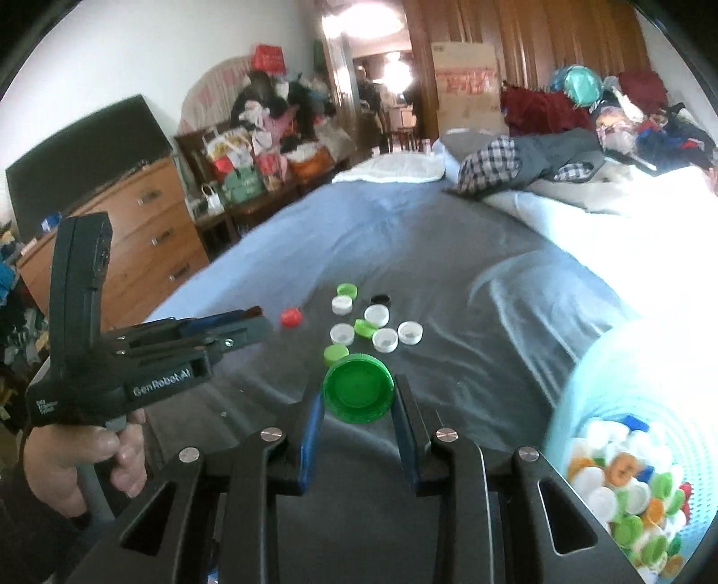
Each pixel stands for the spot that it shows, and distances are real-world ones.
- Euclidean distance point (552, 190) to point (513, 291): 45.4 centimeters
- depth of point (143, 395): 9.4 centimeters
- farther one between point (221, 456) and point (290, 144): point (290, 144)
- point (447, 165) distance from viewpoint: 83.8 centimeters
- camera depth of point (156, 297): 94.0 centimeters
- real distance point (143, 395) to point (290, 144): 177.6 centimeters
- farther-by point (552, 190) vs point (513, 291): 17.6 centimeters
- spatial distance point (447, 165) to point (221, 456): 101.8 centimeters
